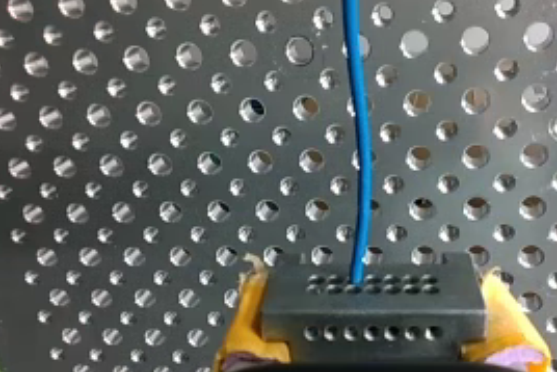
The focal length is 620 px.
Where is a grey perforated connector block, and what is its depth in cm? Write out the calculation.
Pixel: (406, 316)
Edges: (262, 307), (485, 307)
Size in pixels = 485 - 262 = 223 px
Actual size ~ 4.2 cm
Distance = focal length * actual size / size in pixels = 620 * 4.2 / 223 = 11.7 cm
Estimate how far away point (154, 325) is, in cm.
27.5
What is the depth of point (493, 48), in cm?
20.7
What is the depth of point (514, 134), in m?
0.218
